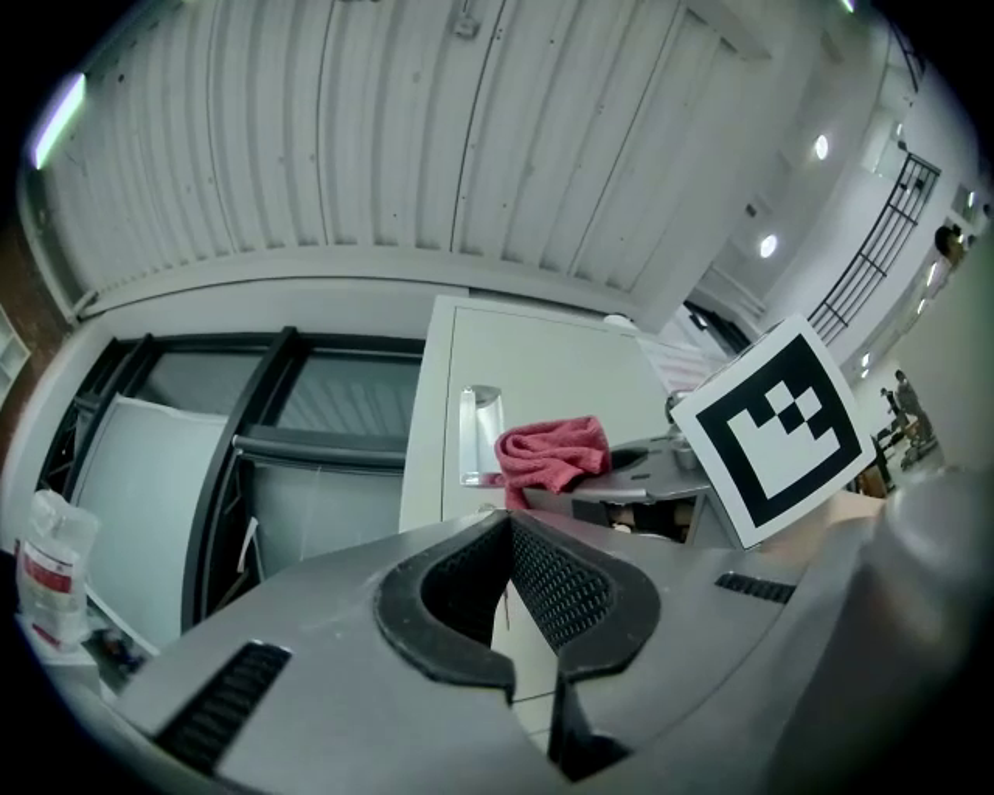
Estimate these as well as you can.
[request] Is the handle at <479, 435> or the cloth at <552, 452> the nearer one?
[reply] the cloth
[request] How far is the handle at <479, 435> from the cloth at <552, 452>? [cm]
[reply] 8.8 cm
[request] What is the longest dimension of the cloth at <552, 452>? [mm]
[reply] 70 mm
